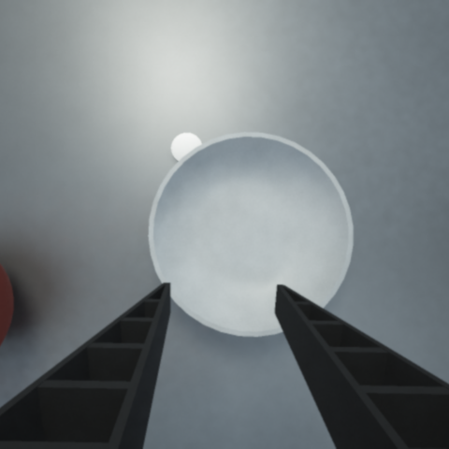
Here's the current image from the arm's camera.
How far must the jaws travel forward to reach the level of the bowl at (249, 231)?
7.7 cm
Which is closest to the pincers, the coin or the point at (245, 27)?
the coin
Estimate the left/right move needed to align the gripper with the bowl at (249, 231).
right 2.5 cm
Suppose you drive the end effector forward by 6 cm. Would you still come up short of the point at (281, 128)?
yes
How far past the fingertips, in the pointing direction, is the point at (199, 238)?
7.5 cm
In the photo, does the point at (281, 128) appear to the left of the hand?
no
